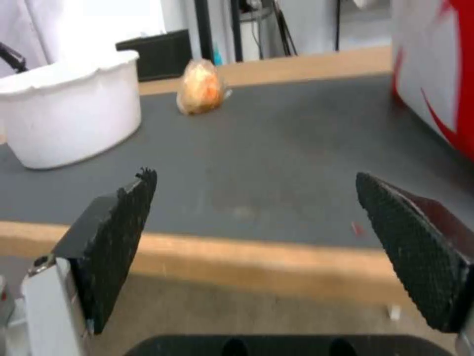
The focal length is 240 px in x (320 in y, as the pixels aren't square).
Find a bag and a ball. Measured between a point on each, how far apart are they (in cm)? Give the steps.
Bag: pixel (435, 73), depth ≈ 21.8 cm
Ball: pixel (201, 94), depth ≈ 44.6 cm
Difference across the image ≈ 25.1 cm
Depth difference = 44.6 − 21.8 = 22.8 cm
Straight-line distance = √(difference across the image² + depth difference²) = √(25.1² + 22.8²) = 33.9 cm
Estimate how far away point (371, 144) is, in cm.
30.3
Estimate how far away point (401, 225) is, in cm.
9.2
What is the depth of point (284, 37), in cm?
275.0
